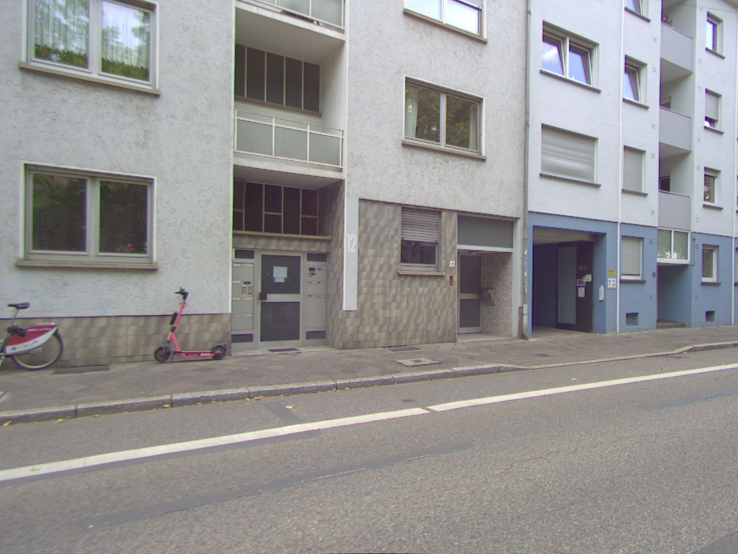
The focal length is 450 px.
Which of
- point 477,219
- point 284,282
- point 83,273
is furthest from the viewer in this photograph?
point 477,219

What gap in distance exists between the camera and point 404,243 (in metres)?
12.8

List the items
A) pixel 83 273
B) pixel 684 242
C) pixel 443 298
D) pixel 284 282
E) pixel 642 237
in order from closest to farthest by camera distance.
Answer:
pixel 83 273, pixel 284 282, pixel 443 298, pixel 642 237, pixel 684 242

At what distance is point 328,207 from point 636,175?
36.1 feet

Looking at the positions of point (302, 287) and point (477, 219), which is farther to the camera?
point (477, 219)

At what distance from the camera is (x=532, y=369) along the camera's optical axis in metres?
8.44

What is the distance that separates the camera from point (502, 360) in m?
8.80

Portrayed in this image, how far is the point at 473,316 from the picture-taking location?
13.2 metres

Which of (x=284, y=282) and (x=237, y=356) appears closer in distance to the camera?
(x=237, y=356)

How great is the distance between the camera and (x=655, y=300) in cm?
1728

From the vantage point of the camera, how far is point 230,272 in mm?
9299

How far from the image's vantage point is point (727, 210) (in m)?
17.6

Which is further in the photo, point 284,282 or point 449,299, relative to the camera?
point 449,299

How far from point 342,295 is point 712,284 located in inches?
619

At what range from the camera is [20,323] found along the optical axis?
6.78 metres

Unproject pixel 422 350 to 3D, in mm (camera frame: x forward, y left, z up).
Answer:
(9369, -1107, -1451)

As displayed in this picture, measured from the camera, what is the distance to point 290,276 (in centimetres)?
994

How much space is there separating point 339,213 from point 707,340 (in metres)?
10.9

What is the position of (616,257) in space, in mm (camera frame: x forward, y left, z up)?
(14262, -7879, 583)

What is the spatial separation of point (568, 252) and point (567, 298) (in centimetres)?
146

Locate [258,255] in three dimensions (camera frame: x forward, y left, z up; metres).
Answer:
(9.56, 2.29, 0.43)

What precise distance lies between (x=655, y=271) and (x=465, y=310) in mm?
9308

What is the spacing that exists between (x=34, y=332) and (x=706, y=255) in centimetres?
2077
